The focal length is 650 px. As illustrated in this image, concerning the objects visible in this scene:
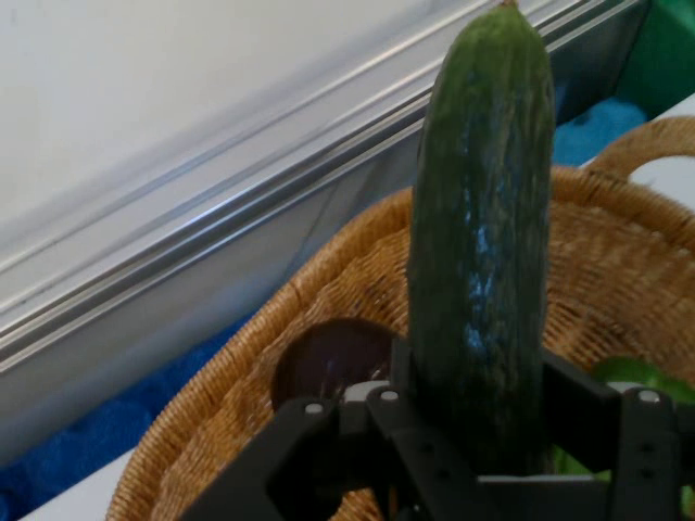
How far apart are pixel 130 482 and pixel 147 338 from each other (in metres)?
0.265

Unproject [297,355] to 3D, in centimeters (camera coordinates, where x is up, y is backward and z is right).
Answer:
(-4.7, -32.3, -2.5)

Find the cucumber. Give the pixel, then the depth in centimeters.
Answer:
(483, 239), 13.4 centimeters

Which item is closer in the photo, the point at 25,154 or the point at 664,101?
the point at 25,154

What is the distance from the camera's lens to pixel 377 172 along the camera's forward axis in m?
0.598

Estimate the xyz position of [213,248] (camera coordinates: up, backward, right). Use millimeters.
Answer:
(9, -521, -107)

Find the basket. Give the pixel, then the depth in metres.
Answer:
(607, 272), 0.381 metres

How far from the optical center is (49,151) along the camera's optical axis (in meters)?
0.464

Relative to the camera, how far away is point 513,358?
138 millimetres

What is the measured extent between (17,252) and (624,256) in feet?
1.327

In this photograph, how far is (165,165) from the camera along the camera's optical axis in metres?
0.504

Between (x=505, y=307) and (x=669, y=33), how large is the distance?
60.4 centimetres

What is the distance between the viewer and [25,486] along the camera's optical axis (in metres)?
0.542

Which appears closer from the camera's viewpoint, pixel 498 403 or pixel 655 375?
pixel 498 403

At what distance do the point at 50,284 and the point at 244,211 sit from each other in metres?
0.147

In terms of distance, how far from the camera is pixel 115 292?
48.0cm

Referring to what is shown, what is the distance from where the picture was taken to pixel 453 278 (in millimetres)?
137

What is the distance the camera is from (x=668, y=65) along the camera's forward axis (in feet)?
2.139

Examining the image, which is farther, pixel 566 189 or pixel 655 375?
pixel 566 189
